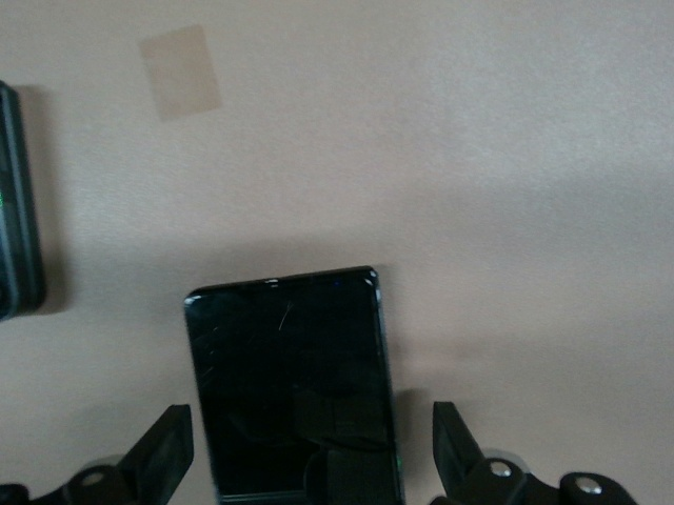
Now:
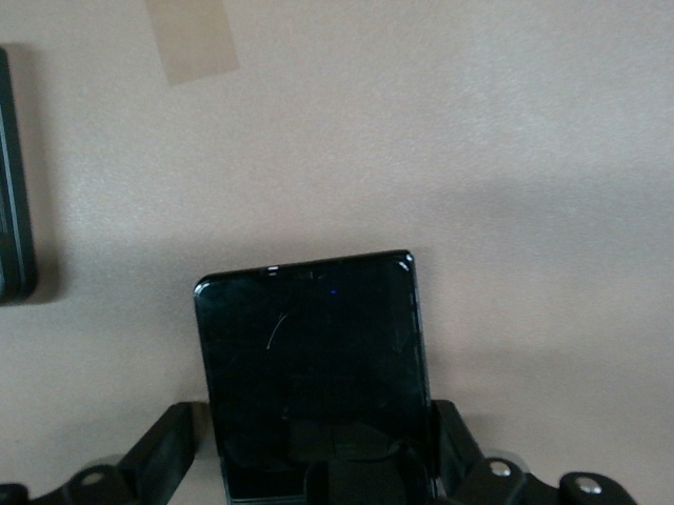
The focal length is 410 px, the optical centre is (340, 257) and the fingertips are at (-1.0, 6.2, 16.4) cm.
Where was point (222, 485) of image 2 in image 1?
[211, 482]
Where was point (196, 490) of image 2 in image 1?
[189, 481]
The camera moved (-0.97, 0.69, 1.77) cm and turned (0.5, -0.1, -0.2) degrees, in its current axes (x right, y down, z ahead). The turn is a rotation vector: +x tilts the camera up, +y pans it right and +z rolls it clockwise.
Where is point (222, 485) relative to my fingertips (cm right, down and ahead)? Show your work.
Match in image 1: (211, 482)
Lens distortion: small
Corrected for the turn = (211, 482) rotated by (-0.5, 0.1, 0.2) degrees = (210, 486)
Shift in x = 210 - 222 = -12 px
Pixels from centre = 210 - 340 = -130 px
Depth = (focal length · move right - pixels from centre · move ahead) / shift = (410 · (-0.97) - (-130) · 1.77) / (-12) = (-397.7 - (-230.1)) / (-12) = -167.6 / (-12) = 14.0 cm
Right of the camera = (x - centre x) · depth / focal length = (222 - 340) · 14.0 / 410 = -4.0 cm
Down from the camera = (y - centre y) · depth / focal length = (485 - 257) · 14.0 / 410 = 7.8 cm
Offset = (right, down, depth) - fingertips = (-4.0, 7.8, 14.0) - (-1.0, 6.2, 16.4) = (-3.0, 1.6, -2.4) cm
Is that point where the fingertips would close? maybe
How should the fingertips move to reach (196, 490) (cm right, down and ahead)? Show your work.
Match in image 1: (189, 481)
Lens distortion: small
Corrected for the turn = (189, 481) rotated by (-0.5, 0.1, 0.2) degrees = (188, 485)
Shift in x = 188 - 196 = -8 px, too small to triangulate
Estimated depth ≈ 14.4 cm
Right of the camera = (x - centre x) · depth / focal length = (196 - 340) · 14.4 / 410 = -5.1 cm
Down from the camera = (y - centre y) · depth / focal length = (490 - 257) · 14.4 / 410 = 8.2 cm
Offset = (right, down, depth) - fingertips = (-5.1, 8.2, 14.4) - (-1.0, 6.2, 16.4) = (-4.1, 2.0, -2.0) cm
Is that point where the fingertips would close? no
